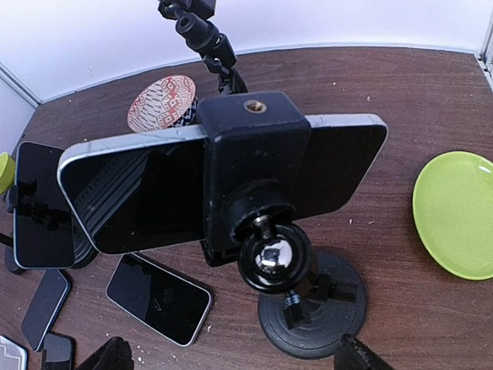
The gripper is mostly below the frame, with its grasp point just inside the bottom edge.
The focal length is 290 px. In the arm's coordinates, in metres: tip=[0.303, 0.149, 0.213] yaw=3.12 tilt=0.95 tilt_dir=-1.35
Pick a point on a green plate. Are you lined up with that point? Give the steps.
Green plate: at (452, 198)
Where the gripper would land, going straight down: (294, 344)
Offset right in the picture: about 0.202 m
Offset up in the picture: about 0.126 m
Picture right, in the arm's axes = (cos(yaw), sin(yaw)) = (cos(3.12), sin(3.12)) = (-1.000, 0.022)
Picture up, in the arm's axes = (-sin(yaw), cos(yaw)) = (-0.022, -1.000)
Move = offset right * picture right + offset up * picture up = 0.202 * (-1.000, 0.022) + 0.126 * (-0.022, -1.000) = (-0.205, -0.122) m
New position = tip + move = (0.303, 0.149) + (-0.205, -0.122) = (0.098, 0.027) m
Distance to move = sqrt((-0.205)^2 + (-0.122)^2) = 0.239 m
Lined up (within 0.02 m)? 0.239 >= 0.02, so no
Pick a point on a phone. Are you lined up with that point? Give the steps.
Phone: at (164, 300)
Where the gripper would land, going straight down: (294, 344)
Offset right in the picture: about -0.148 m
Offset up in the picture: about 0.054 m
Picture right, in the arm's axes = (cos(yaw), sin(yaw)) = (cos(3.12), sin(3.12)) = (-1.000, 0.022)
Picture up, in the arm's axes = (-sin(yaw), cos(yaw)) = (-0.022, -1.000)
Move = offset right * picture right + offset up * picture up = -0.148 * (-1.000, 0.022) + 0.054 * (-0.022, -1.000) = (0.147, -0.057) m
New position = tip + move = (0.303, 0.149) + (0.147, -0.057) = (0.450, 0.092) m
Distance to move = sqrt(0.147^2 + (-0.057)^2) = 0.158 m
Lined up (within 0.02 m)? 0.158 >= 0.02, so no
